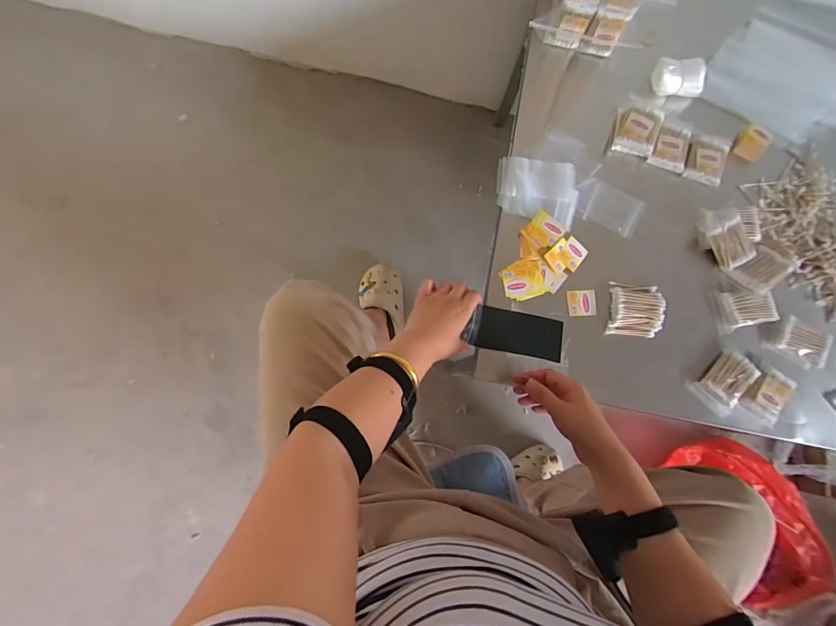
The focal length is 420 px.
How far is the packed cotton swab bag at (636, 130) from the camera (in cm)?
68.1
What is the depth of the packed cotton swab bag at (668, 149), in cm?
68.6
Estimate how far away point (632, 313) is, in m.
0.626
